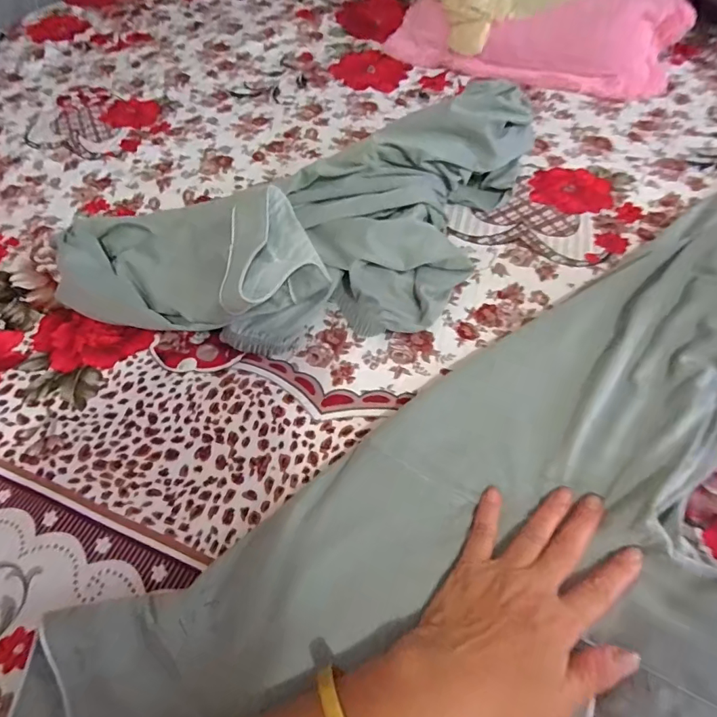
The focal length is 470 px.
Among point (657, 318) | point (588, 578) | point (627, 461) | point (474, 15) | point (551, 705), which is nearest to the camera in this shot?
point (551, 705)

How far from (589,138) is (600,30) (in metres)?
0.139

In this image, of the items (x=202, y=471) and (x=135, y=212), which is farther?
(x=135, y=212)

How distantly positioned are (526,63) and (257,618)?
26.52 inches

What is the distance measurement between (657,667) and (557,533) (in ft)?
0.280

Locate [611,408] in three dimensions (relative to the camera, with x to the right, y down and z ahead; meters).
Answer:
(0.195, 0.039, 0.366)

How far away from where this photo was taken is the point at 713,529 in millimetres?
323

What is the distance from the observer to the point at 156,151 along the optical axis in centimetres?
58.5

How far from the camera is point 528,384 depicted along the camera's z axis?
381 millimetres

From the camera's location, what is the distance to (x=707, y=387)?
35.9cm

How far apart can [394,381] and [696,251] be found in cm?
27.9

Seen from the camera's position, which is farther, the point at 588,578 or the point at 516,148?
the point at 516,148

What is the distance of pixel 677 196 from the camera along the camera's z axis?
0.489 meters

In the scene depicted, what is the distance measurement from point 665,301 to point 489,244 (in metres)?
0.161

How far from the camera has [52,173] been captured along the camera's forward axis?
22.58 inches

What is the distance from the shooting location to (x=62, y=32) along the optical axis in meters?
0.762

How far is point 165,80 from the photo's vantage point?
2.217 feet

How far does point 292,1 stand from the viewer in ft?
2.639

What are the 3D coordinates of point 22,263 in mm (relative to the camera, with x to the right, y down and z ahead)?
(-348, -98, 490)

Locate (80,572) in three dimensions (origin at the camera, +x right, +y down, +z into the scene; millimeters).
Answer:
(-190, 146, 324)

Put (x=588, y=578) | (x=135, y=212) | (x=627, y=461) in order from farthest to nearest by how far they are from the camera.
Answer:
1. (x=135, y=212)
2. (x=627, y=461)
3. (x=588, y=578)

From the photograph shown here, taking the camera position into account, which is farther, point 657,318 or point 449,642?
point 657,318

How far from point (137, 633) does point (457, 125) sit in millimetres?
465
